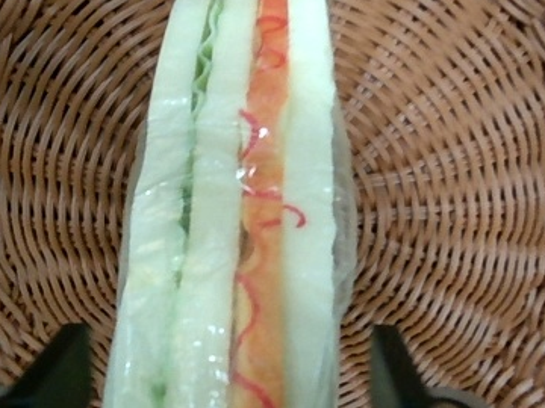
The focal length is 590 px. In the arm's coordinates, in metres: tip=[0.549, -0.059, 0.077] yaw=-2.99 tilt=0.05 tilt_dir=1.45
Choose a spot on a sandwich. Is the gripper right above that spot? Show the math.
Sandwich: at (236, 239)
Where the gripper would land: (234, 343)
Error right in the image ≈ 0.004 m
Error up in the image ≈ 0.039 m
Image right, in the arm's axes = (cos(yaw), sin(yaw)) = (cos(-2.99), sin(-2.99)) = (-0.989, -0.151)
Image up, in the arm's axes = (-sin(yaw), cos(yaw)) = (0.151, -0.989)
Move = error right * image right + error up * image up = 0.004 * (-0.989, -0.151) + 0.039 * (0.151, -0.989) = (0.002, -0.039) m
Target = tip + move = (0.549, -0.059) + (0.002, -0.039) = (0.551, -0.098) m
Length of the move = sqrt(0.002^2 + (-0.039)^2) = 0.039 m
Lined up (within 0.02 m)? 0.039 >= 0.02, so no
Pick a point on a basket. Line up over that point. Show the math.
Basket: at (518, 162)
Where the gripper would land: (234, 343)
Error right in the image ≈ 0.100 m
Error up in the image ≈ 0.036 m
Image right, in the arm's axes = (cos(yaw), sin(yaw)) = (cos(-2.99), sin(-2.99)) = (-0.989, -0.151)
Image up, in the arm's axes = (-sin(yaw), cos(yaw)) = (0.151, -0.989)
Move = error right * image right + error up * image up = 0.100 * (-0.989, -0.151) + 0.036 * (0.151, -0.989) = (-0.093, -0.051) m
Target = tip + move = (0.549, -0.059) + (-0.093, -0.051) = (0.456, -0.110) m
Length of the move = sqrt((-0.093)^2 + (-0.051)^2) = 0.106 m
Lined up already (within 0.02 m)? 0.106 >= 0.02, so no
